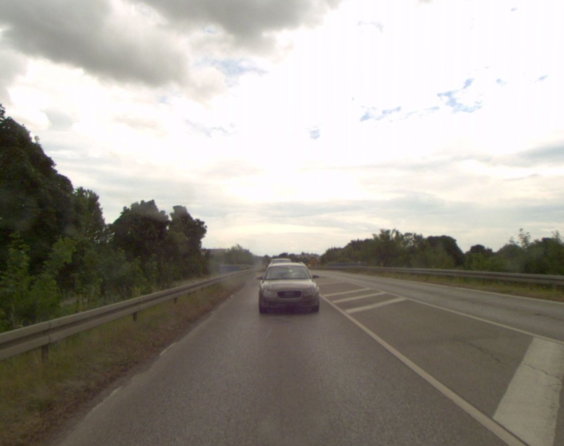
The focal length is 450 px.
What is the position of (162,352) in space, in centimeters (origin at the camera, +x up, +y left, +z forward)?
(-235, 214, 803)

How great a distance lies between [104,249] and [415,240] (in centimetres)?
3527

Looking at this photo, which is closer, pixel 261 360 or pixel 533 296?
pixel 261 360

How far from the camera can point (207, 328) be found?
10942mm

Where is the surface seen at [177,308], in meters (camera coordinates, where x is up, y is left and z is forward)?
(-2.55, 3.05, 13.22)

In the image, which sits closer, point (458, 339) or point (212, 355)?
point (212, 355)

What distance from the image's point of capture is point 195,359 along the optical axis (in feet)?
24.7

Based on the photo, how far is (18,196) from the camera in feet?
52.7

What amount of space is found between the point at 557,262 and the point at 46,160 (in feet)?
72.8

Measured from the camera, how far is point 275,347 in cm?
843

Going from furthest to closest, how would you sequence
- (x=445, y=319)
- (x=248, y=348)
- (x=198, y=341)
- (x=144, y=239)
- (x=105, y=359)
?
(x=144, y=239), (x=445, y=319), (x=198, y=341), (x=248, y=348), (x=105, y=359)

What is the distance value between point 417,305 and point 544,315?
3911 mm

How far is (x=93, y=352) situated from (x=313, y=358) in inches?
140

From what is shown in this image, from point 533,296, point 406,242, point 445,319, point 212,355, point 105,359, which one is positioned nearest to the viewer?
point 105,359

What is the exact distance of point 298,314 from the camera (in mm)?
13039

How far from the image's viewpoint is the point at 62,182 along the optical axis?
58.4ft

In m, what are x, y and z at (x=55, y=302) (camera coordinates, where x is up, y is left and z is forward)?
(-1.77, 4.98, 9.88)

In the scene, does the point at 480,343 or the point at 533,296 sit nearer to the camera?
the point at 480,343

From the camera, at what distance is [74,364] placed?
6437 millimetres

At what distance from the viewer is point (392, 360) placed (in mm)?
7157

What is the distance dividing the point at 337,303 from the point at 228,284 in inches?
389

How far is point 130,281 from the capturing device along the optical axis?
15.4 metres

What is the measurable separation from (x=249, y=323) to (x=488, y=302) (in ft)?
27.4
